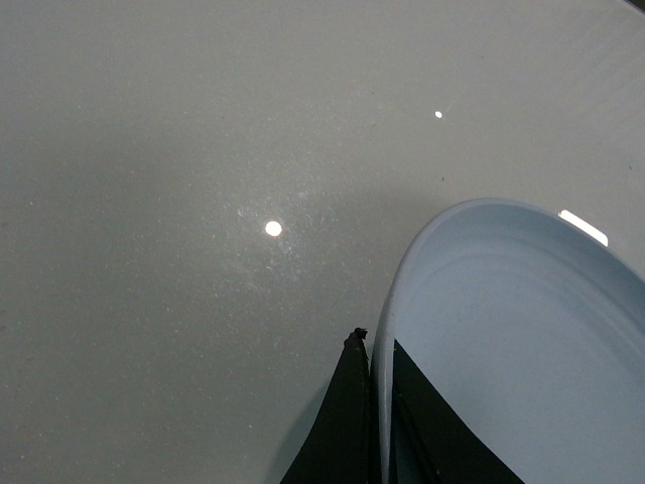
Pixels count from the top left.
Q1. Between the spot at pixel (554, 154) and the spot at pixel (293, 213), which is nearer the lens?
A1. spot at pixel (293, 213)

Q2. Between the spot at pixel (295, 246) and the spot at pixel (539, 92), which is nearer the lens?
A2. spot at pixel (295, 246)

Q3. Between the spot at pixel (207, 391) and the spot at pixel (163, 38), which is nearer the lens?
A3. spot at pixel (207, 391)

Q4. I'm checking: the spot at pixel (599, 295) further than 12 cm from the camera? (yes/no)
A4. Yes.

